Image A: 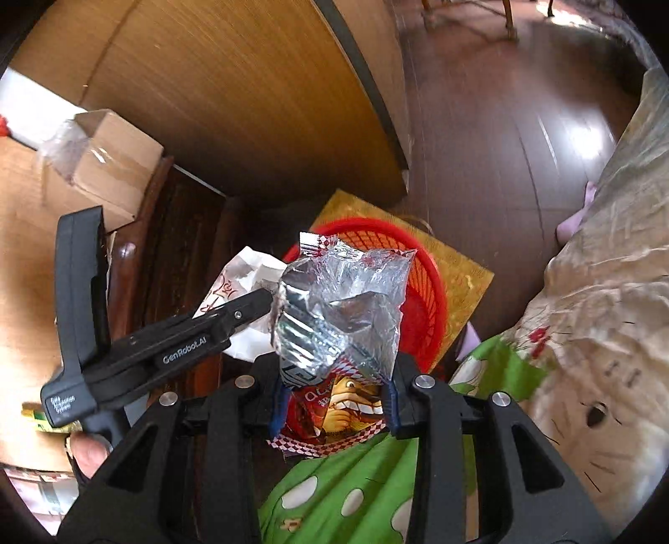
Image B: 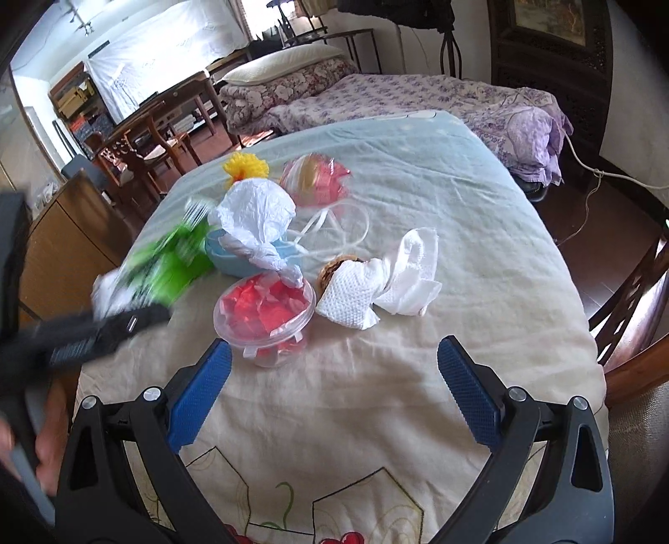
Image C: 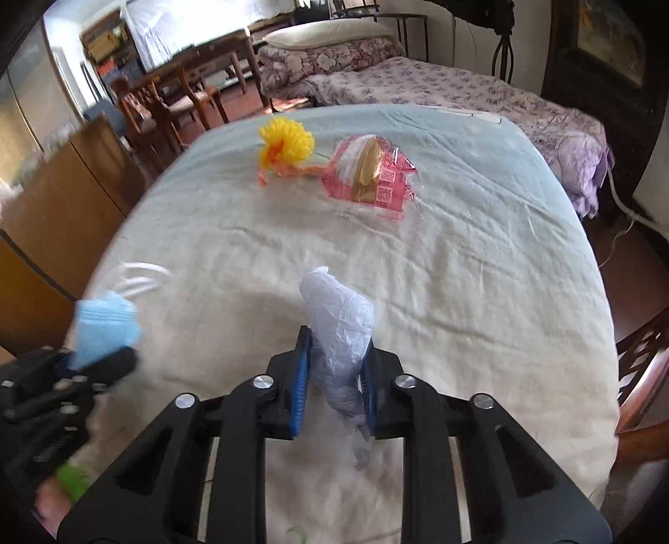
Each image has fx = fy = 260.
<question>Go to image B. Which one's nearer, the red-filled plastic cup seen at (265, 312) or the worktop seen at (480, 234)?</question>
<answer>Of the two, the red-filled plastic cup seen at (265, 312) and the worktop seen at (480, 234), the one nearest the camera is the red-filled plastic cup.</answer>
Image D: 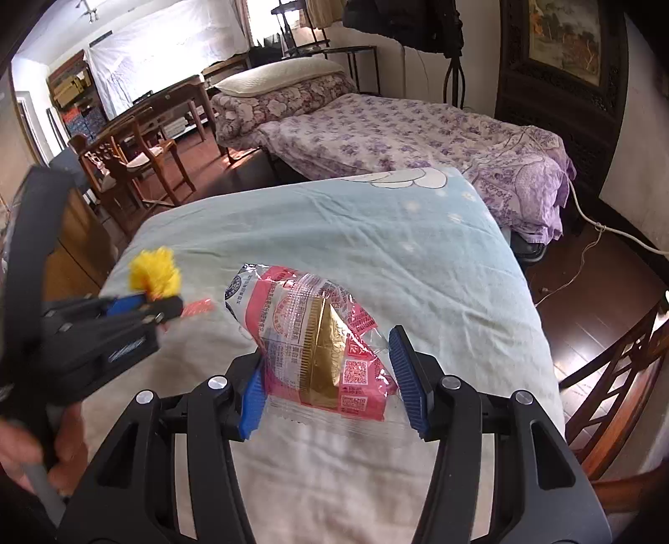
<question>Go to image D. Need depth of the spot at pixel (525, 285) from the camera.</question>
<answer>The camera is separated from the spot at pixel (525, 285) by 16.9 centimetres.</answer>
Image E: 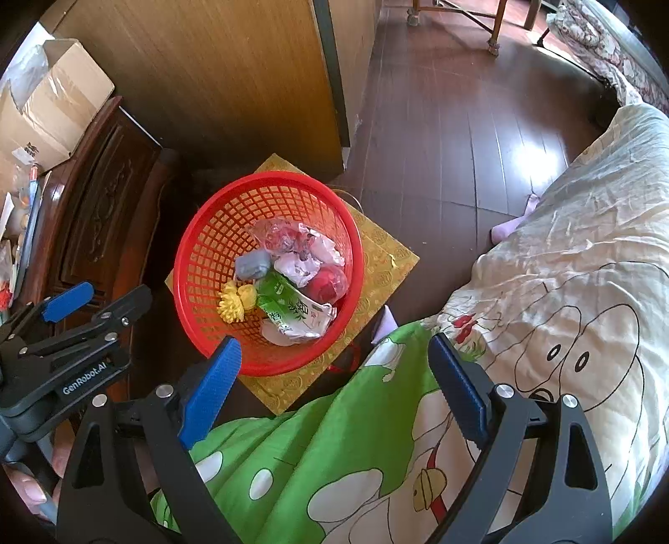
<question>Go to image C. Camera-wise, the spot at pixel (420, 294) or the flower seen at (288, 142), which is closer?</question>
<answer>Between the spot at pixel (420, 294) and the flower seen at (288, 142), the one that comes first in depth is the spot at pixel (420, 294).</answer>
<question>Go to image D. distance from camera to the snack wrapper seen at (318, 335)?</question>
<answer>The depth of the snack wrapper seen at (318, 335) is 9.6 centimetres.</answer>
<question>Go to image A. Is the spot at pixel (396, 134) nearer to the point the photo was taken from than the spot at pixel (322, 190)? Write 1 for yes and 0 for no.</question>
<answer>1</answer>
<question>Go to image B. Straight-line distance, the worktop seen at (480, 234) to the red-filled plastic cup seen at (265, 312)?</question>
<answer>The segment joining the worktop seen at (480, 234) and the red-filled plastic cup seen at (265, 312) has a length of 14.7 centimetres.</answer>
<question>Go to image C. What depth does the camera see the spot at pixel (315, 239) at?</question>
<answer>In camera coordinates, the spot at pixel (315, 239) has a depth of 16.7 centimetres.</answer>
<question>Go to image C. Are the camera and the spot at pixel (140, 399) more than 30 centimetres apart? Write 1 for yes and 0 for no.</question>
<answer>0</answer>
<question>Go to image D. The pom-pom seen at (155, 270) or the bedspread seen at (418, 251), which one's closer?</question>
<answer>Of the bedspread seen at (418, 251) and the pom-pom seen at (155, 270), the shallower in depth is the pom-pom.</answer>
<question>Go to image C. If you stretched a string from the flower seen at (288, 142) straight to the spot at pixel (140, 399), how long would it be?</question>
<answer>The flower seen at (288, 142) and the spot at pixel (140, 399) sit about 22.1 centimetres from each other.</answer>
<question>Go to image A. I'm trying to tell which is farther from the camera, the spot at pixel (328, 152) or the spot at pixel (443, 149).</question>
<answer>Of the pair the spot at pixel (328, 152) and the spot at pixel (443, 149), the one farther out is the spot at pixel (443, 149).</answer>
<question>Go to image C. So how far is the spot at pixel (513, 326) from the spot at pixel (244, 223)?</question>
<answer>From the spot at pixel (513, 326) to the spot at pixel (244, 223) it is 19.3 centimetres.</answer>
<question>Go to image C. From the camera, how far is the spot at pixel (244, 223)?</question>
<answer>The distance from the camera to the spot at pixel (244, 223) is 18.8 centimetres.</answer>
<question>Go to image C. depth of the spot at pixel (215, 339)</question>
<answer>The distance between the lens and the spot at pixel (215, 339) is 13.6 centimetres.</answer>
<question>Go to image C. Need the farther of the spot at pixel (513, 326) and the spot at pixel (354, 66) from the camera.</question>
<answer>Of the two, the spot at pixel (513, 326) and the spot at pixel (354, 66), the farther is the spot at pixel (354, 66).</answer>
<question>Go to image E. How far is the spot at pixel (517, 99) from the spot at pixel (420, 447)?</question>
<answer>The spot at pixel (517, 99) and the spot at pixel (420, 447) are 111.2 centimetres apart.</answer>
